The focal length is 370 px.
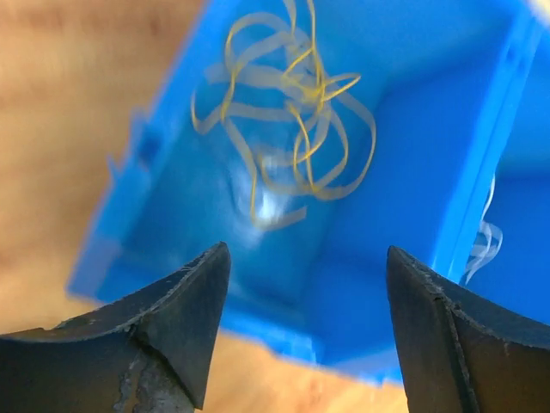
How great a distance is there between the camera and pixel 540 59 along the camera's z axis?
21.5 cm

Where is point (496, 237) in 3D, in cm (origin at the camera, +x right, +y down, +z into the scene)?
(19.4, 2.7, 30.6)

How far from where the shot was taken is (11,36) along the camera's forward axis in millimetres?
206

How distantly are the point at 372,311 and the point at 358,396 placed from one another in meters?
0.14

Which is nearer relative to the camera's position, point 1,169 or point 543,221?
point 1,169

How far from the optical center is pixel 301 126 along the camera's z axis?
0.26 m

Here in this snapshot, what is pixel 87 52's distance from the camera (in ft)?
0.71

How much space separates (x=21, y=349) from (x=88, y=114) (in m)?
0.20

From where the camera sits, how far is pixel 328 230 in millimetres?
270

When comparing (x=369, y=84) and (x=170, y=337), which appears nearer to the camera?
(x=170, y=337)

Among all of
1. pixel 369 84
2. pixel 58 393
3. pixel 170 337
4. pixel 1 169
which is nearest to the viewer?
pixel 58 393

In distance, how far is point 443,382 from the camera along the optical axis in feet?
0.27

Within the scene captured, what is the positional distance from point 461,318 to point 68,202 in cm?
21.0

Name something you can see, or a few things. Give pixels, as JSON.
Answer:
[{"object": "yellow cables", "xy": [291, 138]}]

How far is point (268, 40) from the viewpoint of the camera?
0.25 m

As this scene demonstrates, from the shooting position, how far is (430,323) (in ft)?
0.30

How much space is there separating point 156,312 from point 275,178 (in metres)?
0.18

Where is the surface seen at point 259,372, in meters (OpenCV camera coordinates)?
(-0.011, 0.116, 0.260)
